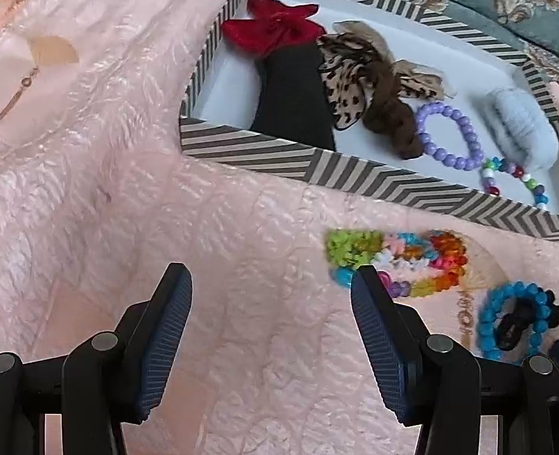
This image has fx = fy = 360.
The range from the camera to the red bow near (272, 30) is 25.0 cm.
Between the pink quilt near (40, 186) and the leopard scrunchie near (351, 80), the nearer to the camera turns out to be the pink quilt.
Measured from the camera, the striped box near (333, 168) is 20.2 cm away.
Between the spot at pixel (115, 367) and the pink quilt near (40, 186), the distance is 13.9 cm.
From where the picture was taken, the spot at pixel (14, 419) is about 5.1 cm away.
